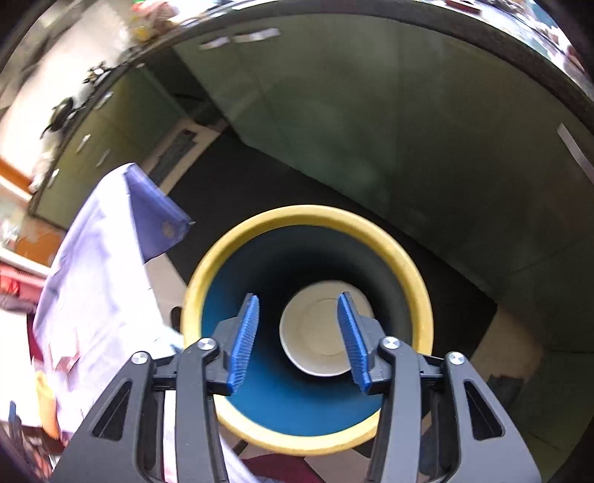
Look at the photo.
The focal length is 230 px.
Prompt: Report the depth value at point (413,365).
Response: 60 millimetres

Prompt: Please tell me the depth of point (194,214) as seen from the camera.
Response: 1145 millimetres

Prompt: closest to cam between point (272,82) and point (418,240)?
Response: Point (272,82)

